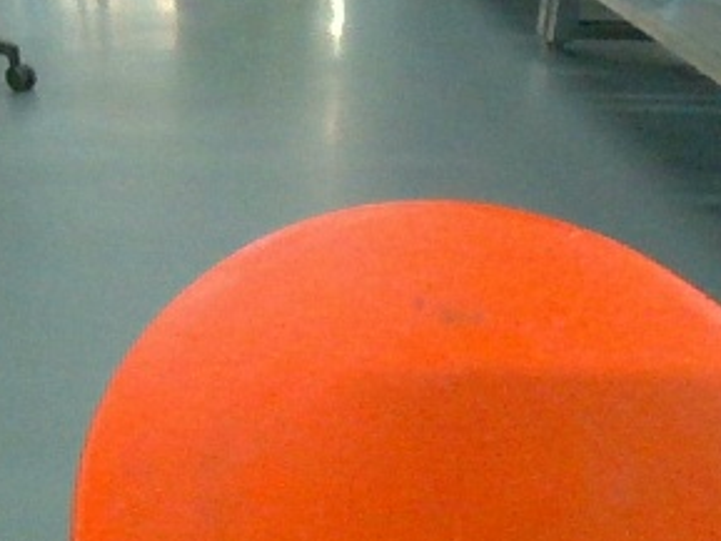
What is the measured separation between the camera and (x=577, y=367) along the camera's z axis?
0.065m

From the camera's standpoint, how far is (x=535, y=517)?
0.062 metres

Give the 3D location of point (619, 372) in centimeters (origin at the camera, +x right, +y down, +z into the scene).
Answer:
(1.6, 0.7, 6.5)

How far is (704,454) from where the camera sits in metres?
0.064

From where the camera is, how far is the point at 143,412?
0.064 metres

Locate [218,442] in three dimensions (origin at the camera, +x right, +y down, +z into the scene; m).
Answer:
(-0.009, 0.011, 0.062)

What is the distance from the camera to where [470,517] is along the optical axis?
2.40 inches

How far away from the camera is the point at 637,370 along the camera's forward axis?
0.065 meters

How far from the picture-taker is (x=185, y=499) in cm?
6.1

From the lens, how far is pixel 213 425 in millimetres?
63

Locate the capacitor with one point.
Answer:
[480,539]
